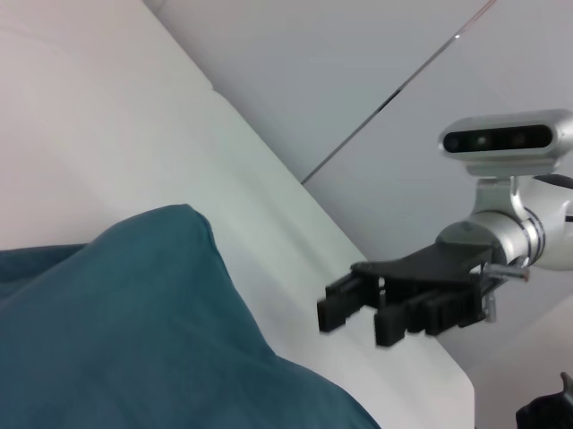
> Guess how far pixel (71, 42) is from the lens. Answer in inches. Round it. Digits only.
22
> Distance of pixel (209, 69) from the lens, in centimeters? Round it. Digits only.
91
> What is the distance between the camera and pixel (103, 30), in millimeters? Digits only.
670
